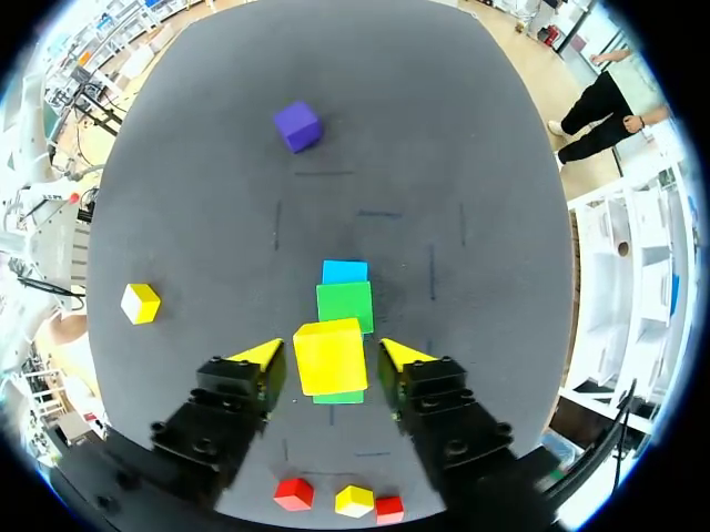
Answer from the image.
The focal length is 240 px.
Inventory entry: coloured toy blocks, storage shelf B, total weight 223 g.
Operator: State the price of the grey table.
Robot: Can't tell from the photo
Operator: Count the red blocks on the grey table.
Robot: Two
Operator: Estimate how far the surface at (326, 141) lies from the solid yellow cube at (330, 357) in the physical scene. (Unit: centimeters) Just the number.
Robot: 18.5
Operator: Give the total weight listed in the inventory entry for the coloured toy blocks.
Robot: The listed total weight is 223 g.
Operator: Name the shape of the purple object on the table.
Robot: A cube
